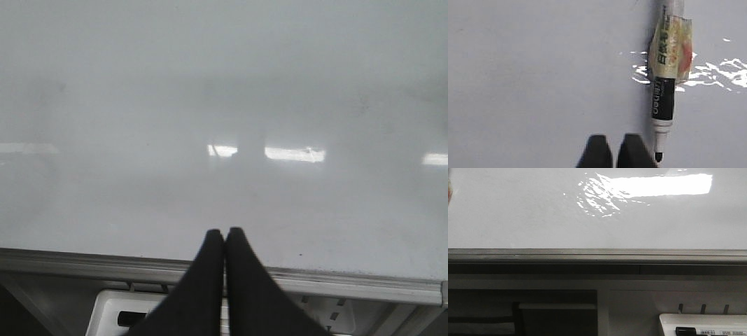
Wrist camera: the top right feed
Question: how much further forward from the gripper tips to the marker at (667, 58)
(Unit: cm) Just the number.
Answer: 16.7

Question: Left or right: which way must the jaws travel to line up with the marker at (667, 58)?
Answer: right

